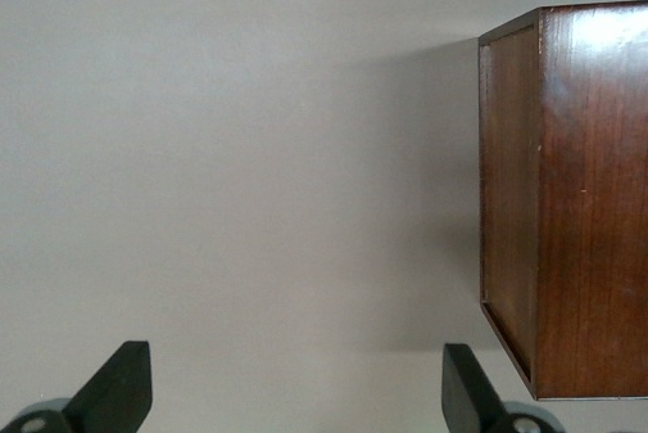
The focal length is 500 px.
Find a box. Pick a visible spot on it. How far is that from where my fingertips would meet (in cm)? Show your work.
Where the fingertips would meet: at (296, 369), depth ≈ 16.4 cm
Box: at (630, 188), depth ≈ 41.2 cm
Ahead = object depth − fingertip depth = 41.2 − 16.4 = 24.8 cm
Right of the fingertips ≈ 26.4 cm
Down from the fingertips ≈ -5.7 cm
Straight-line distance = √(ahead² + right² + down²) = √(24.8² + 26.4² + (-5.7)²) = 36.7 cm
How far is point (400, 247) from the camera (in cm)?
65.1
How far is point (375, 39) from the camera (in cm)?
61.0
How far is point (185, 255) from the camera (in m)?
0.673
